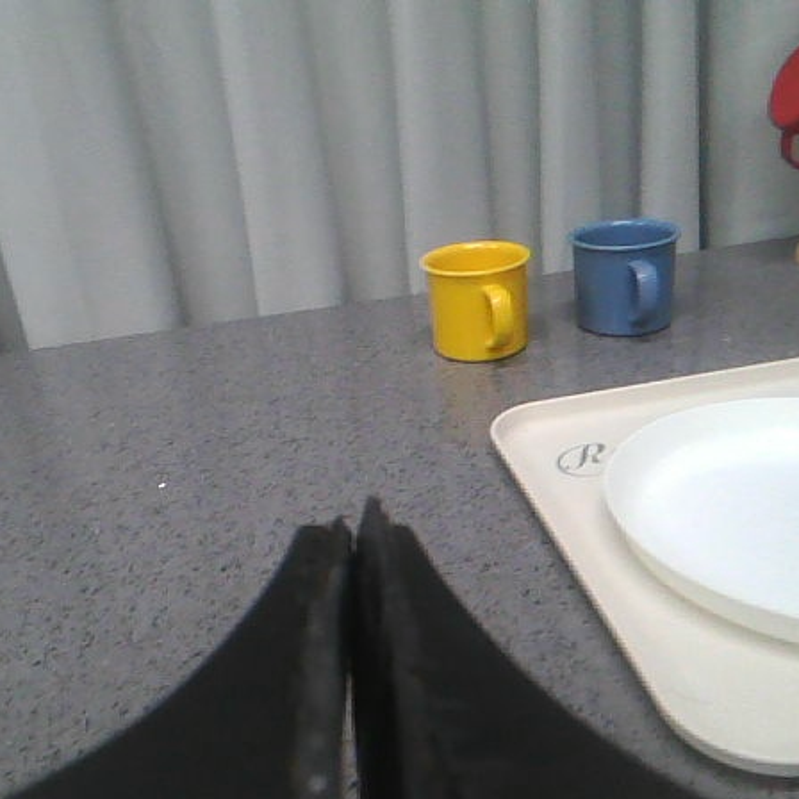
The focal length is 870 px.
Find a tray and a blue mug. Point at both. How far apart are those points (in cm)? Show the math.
Tray: pixel (771, 705), depth ≈ 30.5 cm
Blue mug: pixel (625, 257), depth ≈ 60.7 cm
Gap across the image ≈ 20.4 cm
Depth gap = 60.7 − 30.5 = 30.2 cm
Straight-line distance = √(gap across the image² + depth gap²) = √(20.4² + 30.2²) = 36.4 cm
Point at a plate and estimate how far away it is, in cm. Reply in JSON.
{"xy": [774, 509], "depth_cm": 41.1}
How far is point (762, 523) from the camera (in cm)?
40.2
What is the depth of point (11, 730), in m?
0.339
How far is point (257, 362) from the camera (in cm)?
67.1
